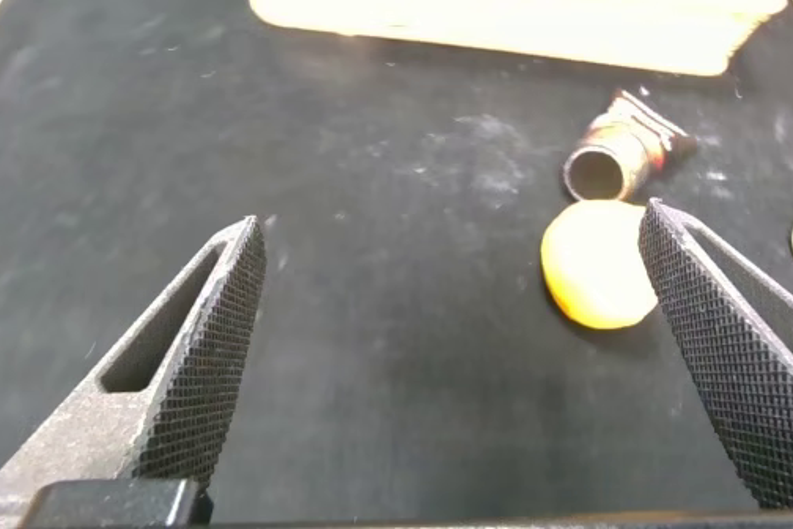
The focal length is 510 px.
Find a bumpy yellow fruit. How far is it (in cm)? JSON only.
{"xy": [593, 263], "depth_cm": 27.0}
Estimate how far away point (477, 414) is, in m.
0.267
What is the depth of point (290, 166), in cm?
32.8
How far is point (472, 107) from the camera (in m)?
0.375
